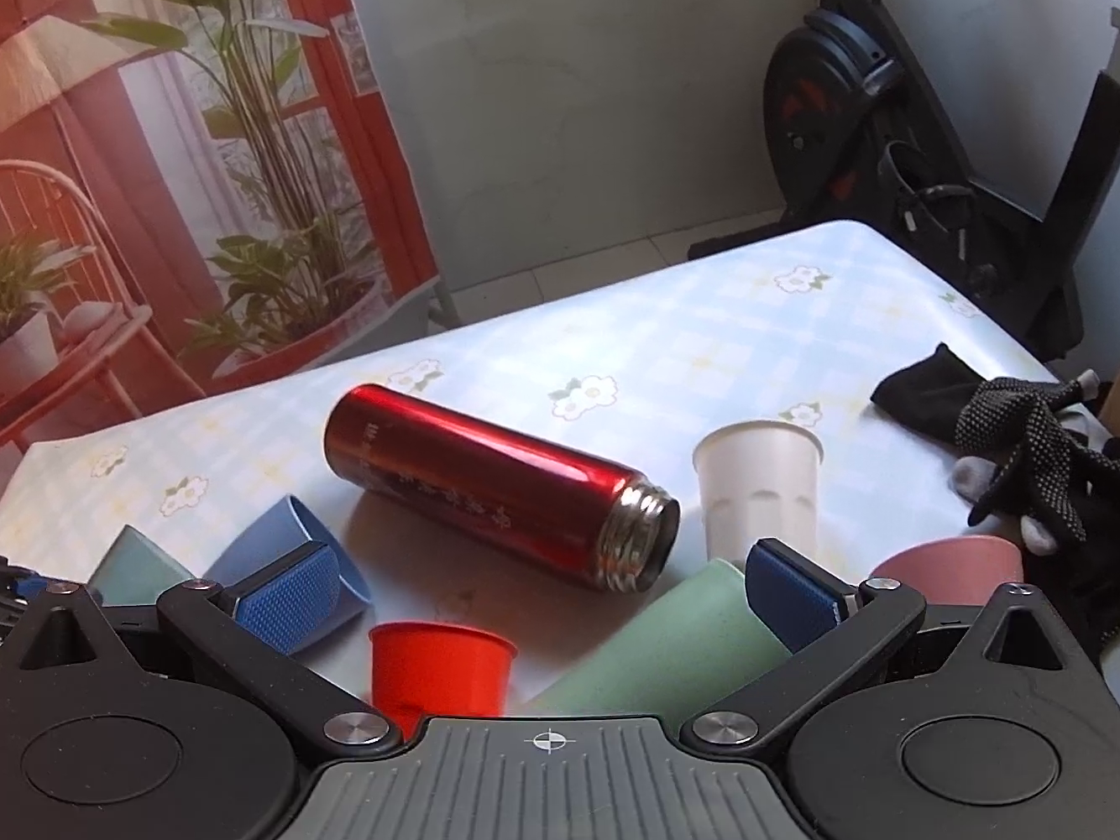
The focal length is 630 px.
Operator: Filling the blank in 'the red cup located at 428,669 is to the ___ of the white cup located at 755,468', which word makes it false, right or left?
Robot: Right.
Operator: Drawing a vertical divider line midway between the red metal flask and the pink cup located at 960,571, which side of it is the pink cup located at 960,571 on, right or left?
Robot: Right.
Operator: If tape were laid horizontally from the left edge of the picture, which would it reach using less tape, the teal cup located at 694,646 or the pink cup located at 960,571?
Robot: The teal cup.
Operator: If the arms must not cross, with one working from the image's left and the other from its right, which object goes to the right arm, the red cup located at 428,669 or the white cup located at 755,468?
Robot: The white cup.
